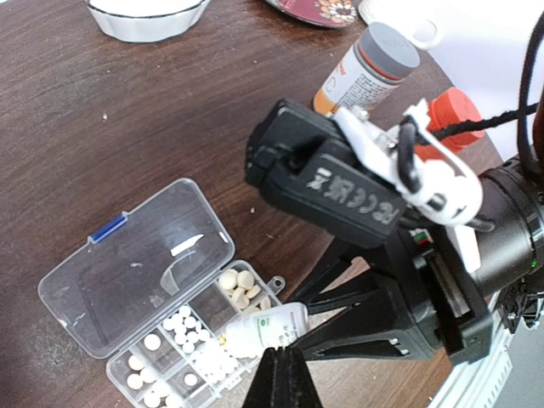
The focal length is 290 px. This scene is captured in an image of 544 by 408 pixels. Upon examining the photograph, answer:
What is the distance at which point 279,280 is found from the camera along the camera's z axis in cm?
21.4

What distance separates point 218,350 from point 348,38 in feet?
1.314

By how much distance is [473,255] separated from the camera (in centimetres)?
9.1

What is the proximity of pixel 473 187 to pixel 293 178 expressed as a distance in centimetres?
5.2

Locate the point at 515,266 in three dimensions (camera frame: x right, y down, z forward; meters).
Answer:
(0.105, 0.024, 0.096)

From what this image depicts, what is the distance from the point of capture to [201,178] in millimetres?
219

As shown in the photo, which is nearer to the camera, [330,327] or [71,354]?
[330,327]

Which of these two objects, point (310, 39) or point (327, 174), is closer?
point (327, 174)

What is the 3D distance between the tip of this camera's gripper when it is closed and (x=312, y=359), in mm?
63

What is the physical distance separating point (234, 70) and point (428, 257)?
0.808ft

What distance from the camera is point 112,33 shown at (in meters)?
0.215

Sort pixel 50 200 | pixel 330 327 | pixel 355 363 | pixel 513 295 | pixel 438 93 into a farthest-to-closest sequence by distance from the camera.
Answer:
pixel 438 93 > pixel 513 295 > pixel 355 363 > pixel 50 200 > pixel 330 327

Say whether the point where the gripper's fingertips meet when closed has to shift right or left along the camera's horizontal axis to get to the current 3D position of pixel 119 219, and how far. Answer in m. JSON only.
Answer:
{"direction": "left", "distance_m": 0.100}

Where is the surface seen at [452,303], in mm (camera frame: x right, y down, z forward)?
(66, 34, 91)

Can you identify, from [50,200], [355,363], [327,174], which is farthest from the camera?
[355,363]

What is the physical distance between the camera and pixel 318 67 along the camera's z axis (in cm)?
30.0

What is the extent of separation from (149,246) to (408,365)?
25.8 centimetres

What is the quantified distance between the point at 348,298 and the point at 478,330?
9.4 cm

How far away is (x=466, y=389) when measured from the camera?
0.821 feet

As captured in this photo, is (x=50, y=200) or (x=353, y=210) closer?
(x=353, y=210)

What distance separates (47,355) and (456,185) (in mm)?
254

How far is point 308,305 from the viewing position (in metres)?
0.167

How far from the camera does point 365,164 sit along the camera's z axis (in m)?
0.072

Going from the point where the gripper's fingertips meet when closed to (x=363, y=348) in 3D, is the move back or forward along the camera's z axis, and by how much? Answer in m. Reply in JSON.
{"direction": "forward", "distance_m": 0.043}

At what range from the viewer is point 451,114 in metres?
0.195

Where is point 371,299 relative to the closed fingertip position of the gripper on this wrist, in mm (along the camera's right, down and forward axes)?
(37, -16, 20)

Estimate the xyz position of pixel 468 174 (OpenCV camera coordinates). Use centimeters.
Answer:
(5.5, -1.1, 7.0)
